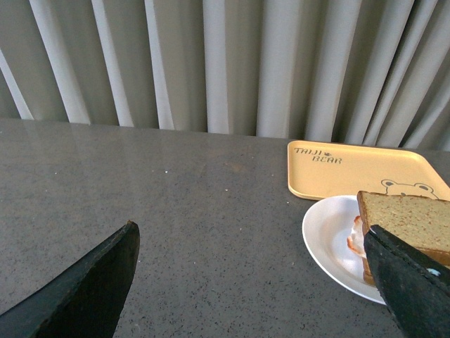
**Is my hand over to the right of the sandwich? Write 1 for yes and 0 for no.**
0

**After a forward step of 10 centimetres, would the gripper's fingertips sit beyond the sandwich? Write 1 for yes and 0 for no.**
0

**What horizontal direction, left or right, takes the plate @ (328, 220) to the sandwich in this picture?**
right

